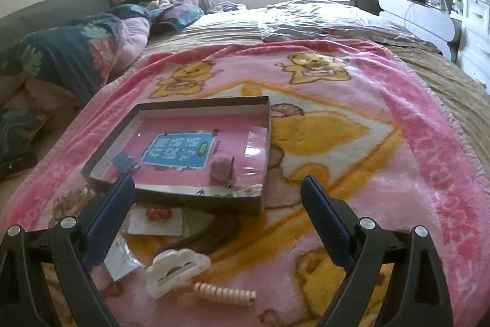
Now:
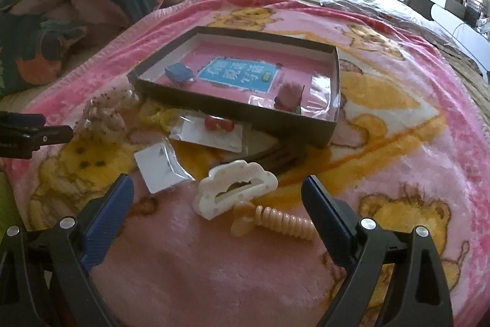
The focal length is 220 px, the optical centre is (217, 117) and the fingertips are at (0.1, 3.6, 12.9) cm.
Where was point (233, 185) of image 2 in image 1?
[171, 270]
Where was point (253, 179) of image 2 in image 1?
[187, 263]
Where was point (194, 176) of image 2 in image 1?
[145, 263]
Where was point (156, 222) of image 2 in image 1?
[123, 301]
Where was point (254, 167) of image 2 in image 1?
[186, 254]
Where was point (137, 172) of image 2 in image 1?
[102, 264]
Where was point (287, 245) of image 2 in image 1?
[226, 310]
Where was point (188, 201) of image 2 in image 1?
[143, 283]
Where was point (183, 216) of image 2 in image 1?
[141, 295]
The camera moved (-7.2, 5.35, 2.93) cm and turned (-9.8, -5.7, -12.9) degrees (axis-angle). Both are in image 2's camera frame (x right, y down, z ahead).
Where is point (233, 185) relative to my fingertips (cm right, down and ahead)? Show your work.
In image 1: (171, 270)
Lens distortion: too large to triangulate
Estimated depth ≈ 18.8 cm
Right of the camera = (x − centre x) × depth ÷ focal length = (233 − 217) × 18.8 ÷ 220 = 1.4 cm
Down from the camera = (y − centre y) × depth ÷ focal length = (185 − 117) × 18.8 ÷ 220 = 5.8 cm
Offset = (right, down, depth) − fingertips = (1.4, 5.8, 18.8) − (0.1, 3.6, 12.9) = (1.3, 2.2, 5.9) cm
Between the fingers? no
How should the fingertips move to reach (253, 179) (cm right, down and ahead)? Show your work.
In image 1: (187, 263)
Lens distortion: too large to triangulate
Estimated depth ≈ 18.7 cm
Right of the camera ≈ 3.1 cm
Down from the camera ≈ 5.5 cm
Offset = (right, down, depth) − fingertips = (3.1, 5.5, 18.7) − (0.1, 3.6, 12.9) = (3.0, 1.9, 5.8) cm
Between the fingers? no
